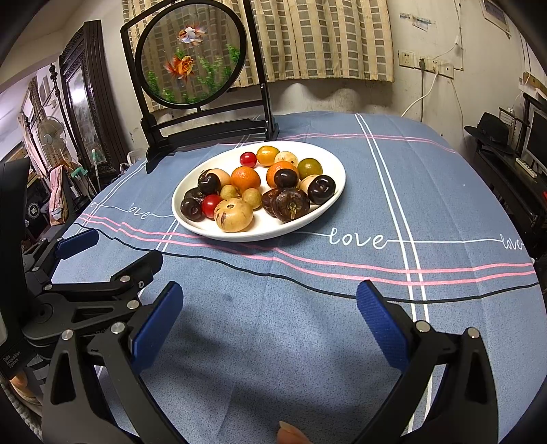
the surface at (254, 330) → the surface at (182, 391) length: 90 mm
the surface at (151, 276) → the surface at (393, 375) length: 198 mm
the surface at (416, 315) → the surface at (400, 204) length: 152 mm
the surface at (171, 207) distance from lens: 331 mm
